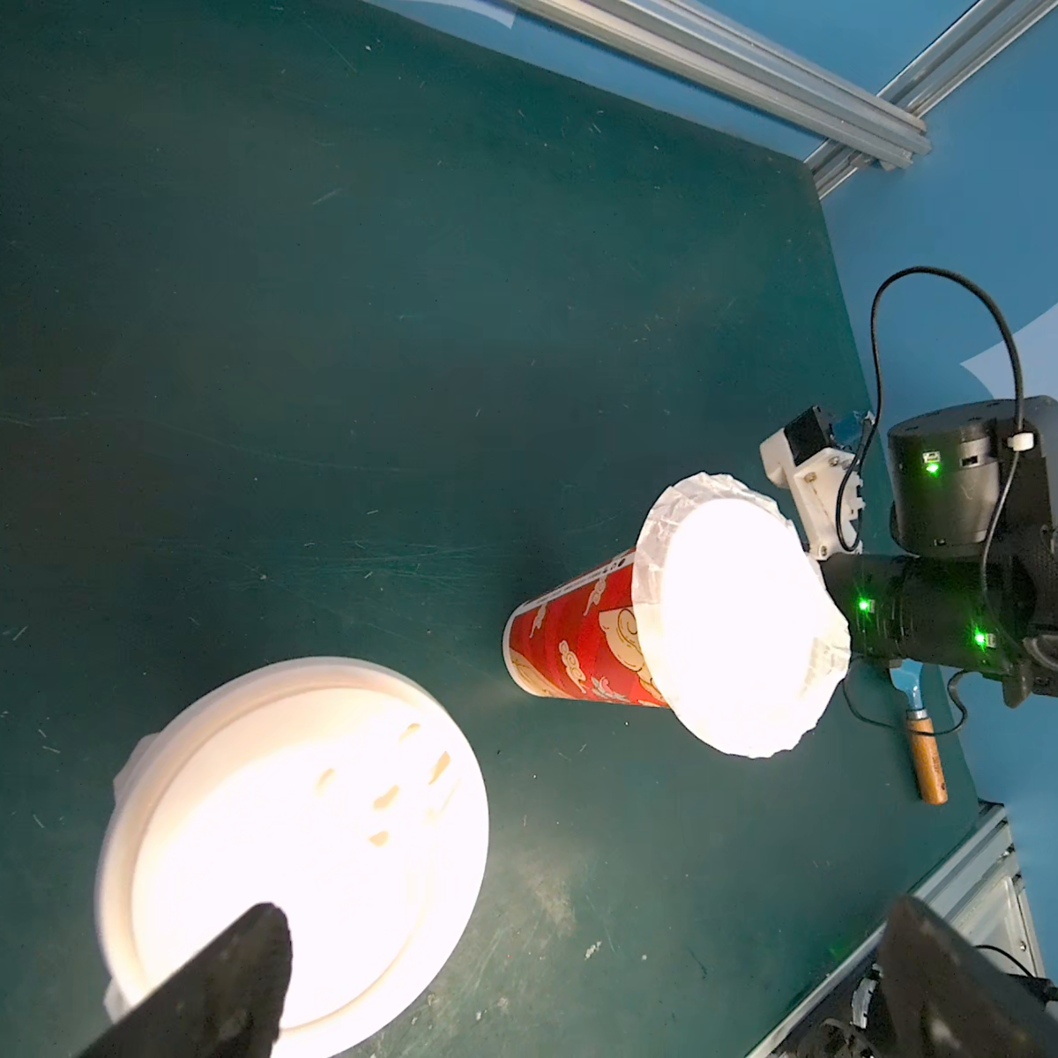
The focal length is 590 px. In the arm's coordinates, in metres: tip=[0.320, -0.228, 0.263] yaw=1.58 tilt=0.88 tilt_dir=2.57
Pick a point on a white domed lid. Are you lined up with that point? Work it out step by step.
White domed lid: at (299, 843)
Going straight down, the gripper lands at: (428, 833)
Gap right in the picture ≈ -0.031 m
Gap up in the picture ≈ 0.001 m
Picture right, in the arm's axes = (cos(yaw), sin(yaw)) = (cos(1.58), sin(1.58)) = (-0.009, 1.000)
Picture up, in the arm's axes = (-sin(yaw), cos(yaw)) = (-1.000, -0.009)
Move = gap right * picture right + gap up * picture up = -0.031 * (-0.009, 1.000) + 0.001 * (-1.000, -0.009) = (-0.001, -0.031) m
New position = tip + move = (0.320, -0.228) + (-0.001, -0.031) = (0.319, -0.259) m
Length of the move = sqrt((-0.001)^2 + (-0.031)^2) = 0.031 m
Lined up (within 0.02 m)? 0.031 >= 0.02, so no
